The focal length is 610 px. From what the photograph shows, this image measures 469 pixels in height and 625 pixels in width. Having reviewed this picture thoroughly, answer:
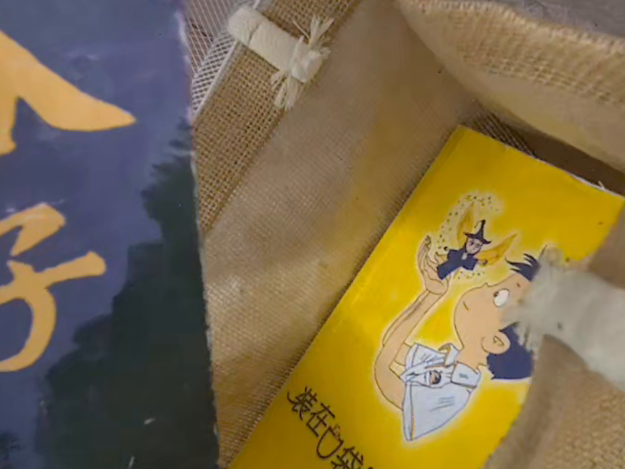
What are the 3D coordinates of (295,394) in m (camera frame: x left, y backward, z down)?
(0.010, -0.312, 0.074)

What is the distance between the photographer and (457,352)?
0.257 meters

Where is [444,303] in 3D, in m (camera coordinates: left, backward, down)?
(-0.056, -0.269, 0.027)

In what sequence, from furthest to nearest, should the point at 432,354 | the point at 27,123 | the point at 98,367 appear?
the point at 432,354
the point at 98,367
the point at 27,123

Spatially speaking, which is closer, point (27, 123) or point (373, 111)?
point (27, 123)

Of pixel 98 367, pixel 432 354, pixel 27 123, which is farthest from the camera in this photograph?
pixel 432 354

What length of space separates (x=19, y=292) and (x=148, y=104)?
3.6 cm

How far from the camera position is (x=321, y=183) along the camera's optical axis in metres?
0.269

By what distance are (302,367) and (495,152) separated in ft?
0.446

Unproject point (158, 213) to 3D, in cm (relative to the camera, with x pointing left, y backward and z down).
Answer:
(2.6, -10.0, -0.3)

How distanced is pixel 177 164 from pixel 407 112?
19.4 cm

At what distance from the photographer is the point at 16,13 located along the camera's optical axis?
7.9cm

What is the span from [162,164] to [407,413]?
0.195m

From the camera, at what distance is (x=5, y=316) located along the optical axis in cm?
9.9

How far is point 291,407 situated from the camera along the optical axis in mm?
313

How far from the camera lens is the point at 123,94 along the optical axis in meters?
0.089

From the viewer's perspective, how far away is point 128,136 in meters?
0.092

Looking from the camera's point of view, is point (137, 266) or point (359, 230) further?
point (359, 230)

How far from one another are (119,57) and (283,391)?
25.4 centimetres

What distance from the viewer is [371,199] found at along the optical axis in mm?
288

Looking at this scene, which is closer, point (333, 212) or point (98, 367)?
point (98, 367)

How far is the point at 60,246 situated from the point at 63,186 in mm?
10

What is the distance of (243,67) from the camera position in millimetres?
243
